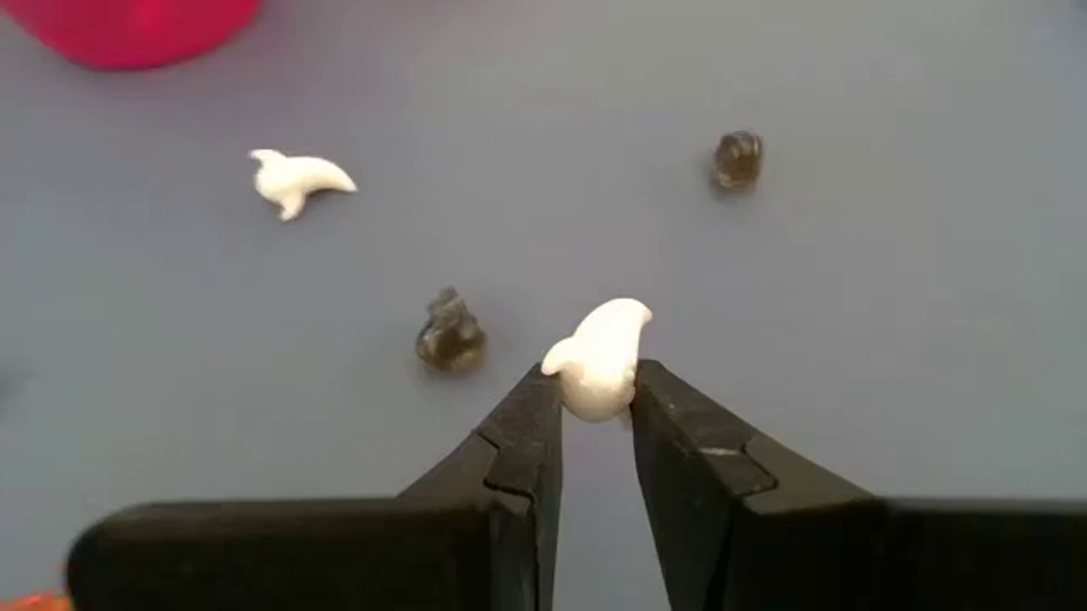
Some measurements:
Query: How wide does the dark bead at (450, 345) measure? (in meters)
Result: 0.020 meters.
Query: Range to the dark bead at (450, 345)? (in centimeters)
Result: 16.3 centimeters.
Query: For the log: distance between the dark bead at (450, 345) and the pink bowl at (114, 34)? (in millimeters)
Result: 186 millimeters.
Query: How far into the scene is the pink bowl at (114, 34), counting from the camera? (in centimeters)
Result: 21.1 centimeters.
